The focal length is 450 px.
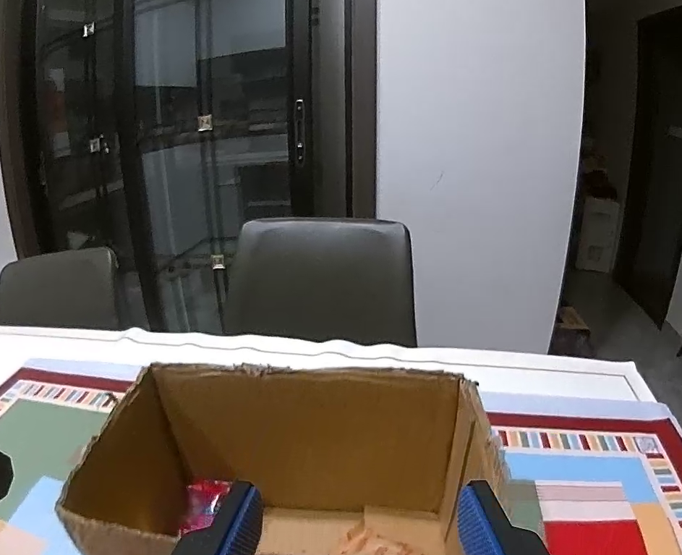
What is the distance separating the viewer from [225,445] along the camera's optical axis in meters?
0.32

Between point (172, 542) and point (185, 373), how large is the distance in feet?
0.49

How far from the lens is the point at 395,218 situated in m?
1.30

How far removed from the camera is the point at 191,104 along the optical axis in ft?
4.59

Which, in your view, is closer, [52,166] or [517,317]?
[517,317]

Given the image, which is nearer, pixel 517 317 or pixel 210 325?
pixel 517 317

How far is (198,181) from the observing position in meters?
1.50

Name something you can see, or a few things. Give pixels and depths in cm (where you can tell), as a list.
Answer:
- red packet [205, 501]
- open cardboard box [303, 422]: 30.3 cm

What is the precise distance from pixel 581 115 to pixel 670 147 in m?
1.83

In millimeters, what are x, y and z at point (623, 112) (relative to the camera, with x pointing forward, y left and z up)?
(2754, -2077, 1378)

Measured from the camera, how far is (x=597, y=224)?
297.7 centimetres

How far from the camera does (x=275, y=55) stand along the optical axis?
1295 millimetres

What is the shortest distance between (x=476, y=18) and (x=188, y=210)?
44.90 inches

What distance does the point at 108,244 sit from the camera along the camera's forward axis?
1703 millimetres

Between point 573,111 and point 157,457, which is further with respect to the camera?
point 573,111

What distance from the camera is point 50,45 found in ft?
4.63

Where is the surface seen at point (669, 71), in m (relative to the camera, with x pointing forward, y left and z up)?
(2.112, -2.063, 1.498)

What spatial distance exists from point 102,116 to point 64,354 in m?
1.24
